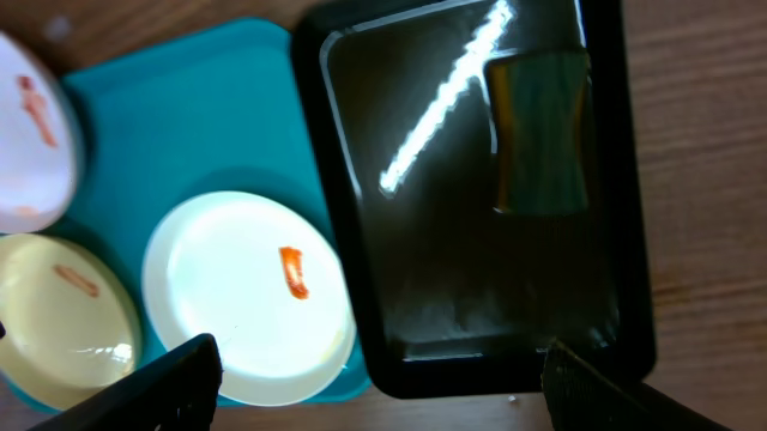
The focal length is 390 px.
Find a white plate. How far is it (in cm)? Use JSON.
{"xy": [213, 289], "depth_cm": 33.7}
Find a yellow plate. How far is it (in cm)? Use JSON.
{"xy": [70, 343], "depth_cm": 39.1}
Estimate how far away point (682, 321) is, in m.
0.266
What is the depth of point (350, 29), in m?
0.267
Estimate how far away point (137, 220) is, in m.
0.343
